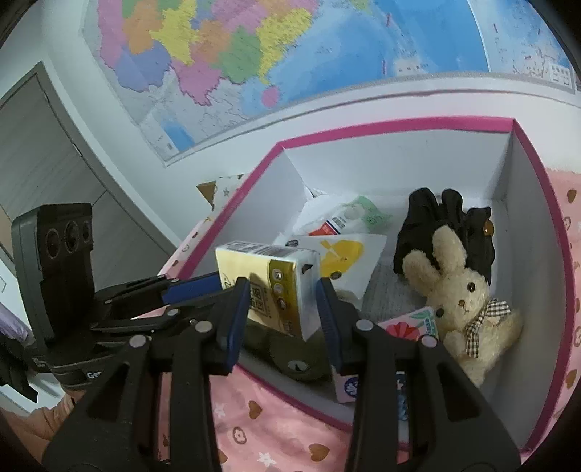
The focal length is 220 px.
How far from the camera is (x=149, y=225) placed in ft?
4.090

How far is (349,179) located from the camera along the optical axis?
27.7 centimetres

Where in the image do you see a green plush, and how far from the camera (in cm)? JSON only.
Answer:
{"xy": [298, 356], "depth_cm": 14.9}

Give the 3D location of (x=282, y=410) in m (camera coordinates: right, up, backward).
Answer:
(0.001, -0.167, -0.155)

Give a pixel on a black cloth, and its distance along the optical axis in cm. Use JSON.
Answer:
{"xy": [429, 225], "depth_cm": 15.2}

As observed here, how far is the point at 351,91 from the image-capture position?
20.9cm

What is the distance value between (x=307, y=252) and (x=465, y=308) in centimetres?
11.1

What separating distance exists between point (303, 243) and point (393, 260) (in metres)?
0.103

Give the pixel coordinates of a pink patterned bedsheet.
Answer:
(272,428)

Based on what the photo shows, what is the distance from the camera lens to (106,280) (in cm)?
101.1

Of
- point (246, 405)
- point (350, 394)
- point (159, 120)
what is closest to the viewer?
point (350, 394)

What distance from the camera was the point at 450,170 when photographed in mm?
181

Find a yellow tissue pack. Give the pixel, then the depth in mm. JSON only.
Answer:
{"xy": [270, 285], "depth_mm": 119}

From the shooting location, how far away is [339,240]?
225 millimetres

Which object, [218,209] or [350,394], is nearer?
[350,394]

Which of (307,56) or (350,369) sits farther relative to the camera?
(307,56)

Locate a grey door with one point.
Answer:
(43, 153)

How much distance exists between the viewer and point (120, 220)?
109.5 cm

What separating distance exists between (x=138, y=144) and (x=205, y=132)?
418 mm

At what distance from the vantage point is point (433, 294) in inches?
4.82

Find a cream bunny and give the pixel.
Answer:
[468, 301]

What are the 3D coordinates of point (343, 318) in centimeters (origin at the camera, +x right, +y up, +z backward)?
(2.5, -3.6, -8.2)
